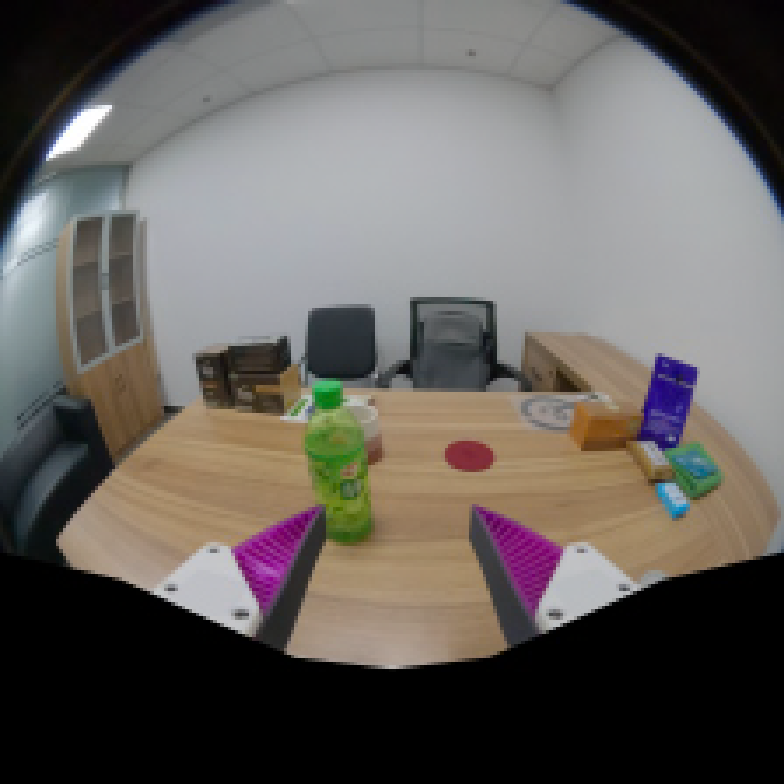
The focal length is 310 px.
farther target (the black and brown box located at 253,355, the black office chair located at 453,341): black office chair
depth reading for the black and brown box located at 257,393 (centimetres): 64
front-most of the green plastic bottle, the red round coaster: green plastic bottle
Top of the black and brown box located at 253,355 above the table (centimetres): 17
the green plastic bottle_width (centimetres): 6
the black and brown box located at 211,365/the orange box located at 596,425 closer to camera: orange box
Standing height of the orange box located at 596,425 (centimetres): 8
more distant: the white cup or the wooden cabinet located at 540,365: wooden cabinet
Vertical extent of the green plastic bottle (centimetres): 20
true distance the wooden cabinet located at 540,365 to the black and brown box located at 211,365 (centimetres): 122
